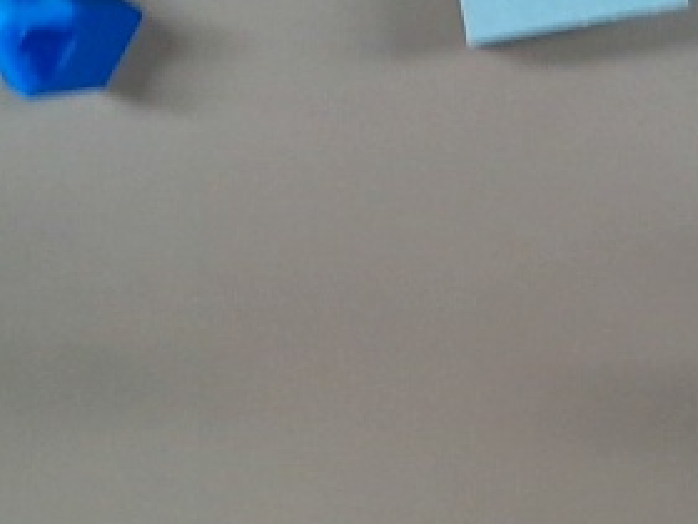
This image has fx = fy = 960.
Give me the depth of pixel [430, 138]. approximately 464 millimetres
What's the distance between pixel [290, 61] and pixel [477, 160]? approximately 102 millimetres
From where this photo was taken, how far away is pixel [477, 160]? approximately 463 millimetres
